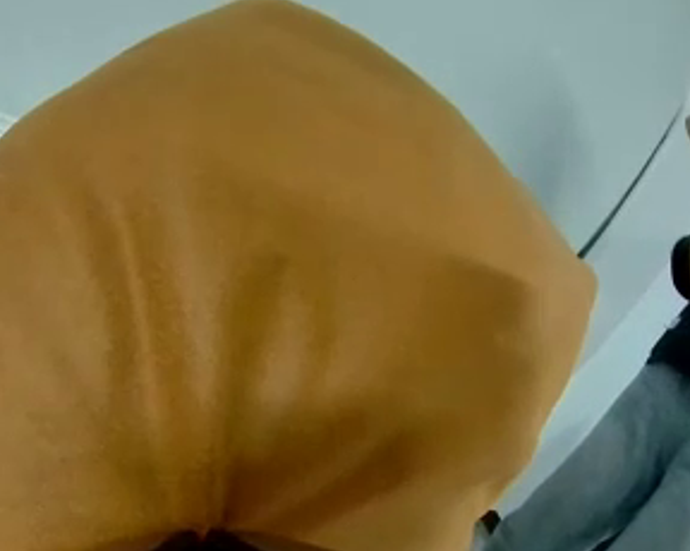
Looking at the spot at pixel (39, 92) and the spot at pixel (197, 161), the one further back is the spot at pixel (39, 92).
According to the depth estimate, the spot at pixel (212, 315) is 11.5 cm from the camera.
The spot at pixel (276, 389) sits 11.6 cm from the camera.
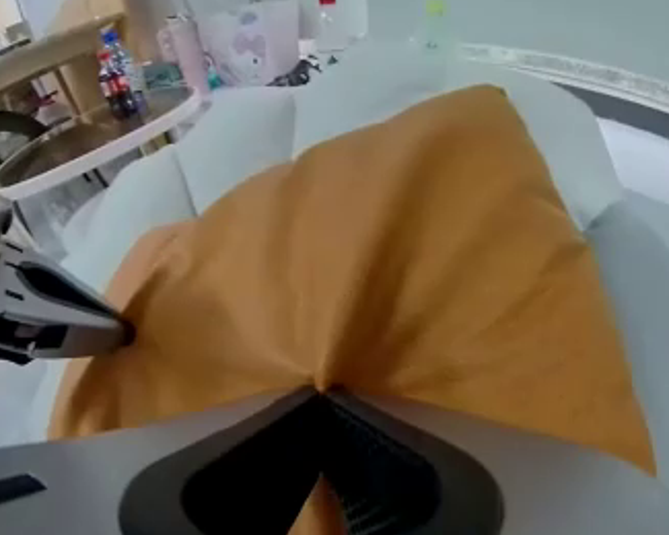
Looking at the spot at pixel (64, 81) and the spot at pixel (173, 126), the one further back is the spot at pixel (64, 81).
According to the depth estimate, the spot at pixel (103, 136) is 52.5 cm from the camera.
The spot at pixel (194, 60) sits 79.0 cm from the camera.
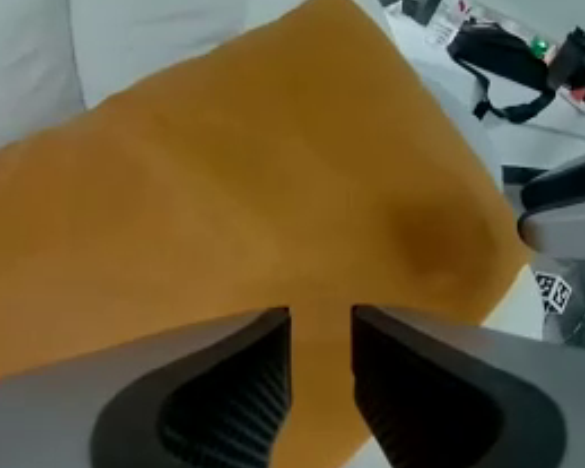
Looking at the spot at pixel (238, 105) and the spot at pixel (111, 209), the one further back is the spot at pixel (238, 105).
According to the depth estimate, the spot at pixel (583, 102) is 88.9 cm from the camera.
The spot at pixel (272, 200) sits 22.0 cm from the camera.
